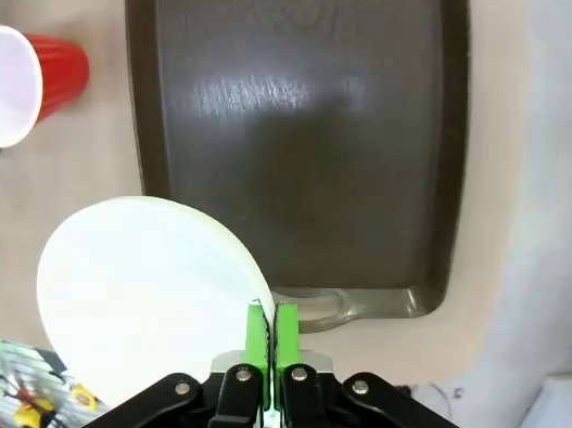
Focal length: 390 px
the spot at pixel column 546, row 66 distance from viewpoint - 106.1 cm.
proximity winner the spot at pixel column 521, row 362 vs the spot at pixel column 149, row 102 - The spot at pixel column 149, row 102.
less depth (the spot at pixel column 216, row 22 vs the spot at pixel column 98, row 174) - The spot at pixel column 216, row 22.
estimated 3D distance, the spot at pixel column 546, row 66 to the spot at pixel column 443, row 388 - 140.1 cm.
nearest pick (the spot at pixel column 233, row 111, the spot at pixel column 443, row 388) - The spot at pixel column 233, row 111.
